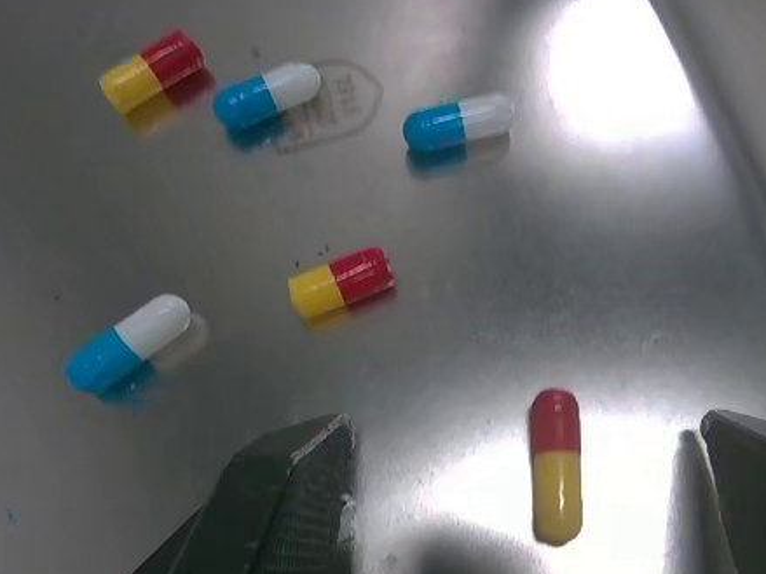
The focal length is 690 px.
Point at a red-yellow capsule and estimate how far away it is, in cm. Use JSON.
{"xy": [555, 414], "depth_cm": 10.6}
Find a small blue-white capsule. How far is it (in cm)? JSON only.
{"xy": [124, 346], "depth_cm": 10.9}
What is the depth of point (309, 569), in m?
0.090
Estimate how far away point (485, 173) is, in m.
0.124
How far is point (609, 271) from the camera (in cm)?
11.6
